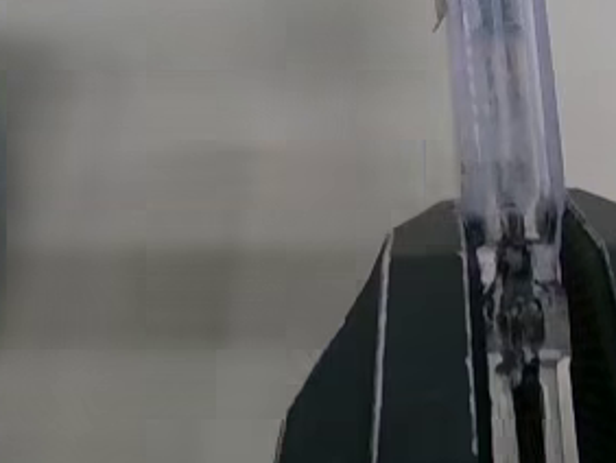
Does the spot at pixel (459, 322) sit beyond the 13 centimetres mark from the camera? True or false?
False.

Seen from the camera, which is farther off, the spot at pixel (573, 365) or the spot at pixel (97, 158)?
The spot at pixel (97, 158) is the farther one.

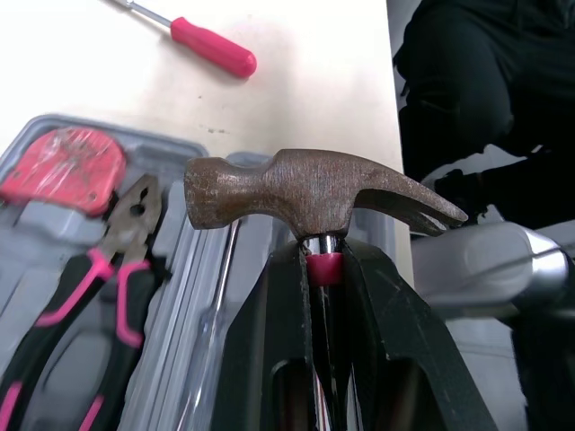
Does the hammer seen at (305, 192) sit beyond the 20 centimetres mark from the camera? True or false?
False.

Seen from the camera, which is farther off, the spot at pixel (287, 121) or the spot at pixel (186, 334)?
The spot at pixel (287, 121) is the farther one.

